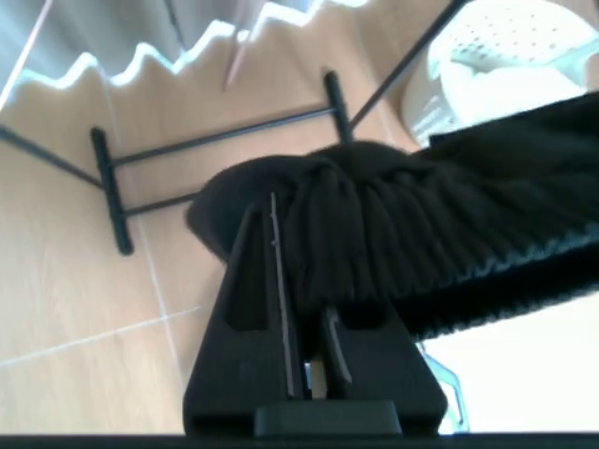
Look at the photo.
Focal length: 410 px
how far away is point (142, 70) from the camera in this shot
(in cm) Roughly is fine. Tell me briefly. About 126 centimeters from the camera.
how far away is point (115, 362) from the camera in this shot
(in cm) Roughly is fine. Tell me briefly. About 117 centimeters from the camera.
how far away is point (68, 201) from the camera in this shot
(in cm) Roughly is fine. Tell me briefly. About 119 centimeters from the camera.
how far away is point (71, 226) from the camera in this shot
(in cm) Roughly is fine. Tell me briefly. About 119 centimeters from the camera.
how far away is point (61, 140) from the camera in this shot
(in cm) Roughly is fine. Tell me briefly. About 120 centimeters from the camera.
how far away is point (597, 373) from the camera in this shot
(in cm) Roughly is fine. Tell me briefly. About 139 centimeters from the camera.
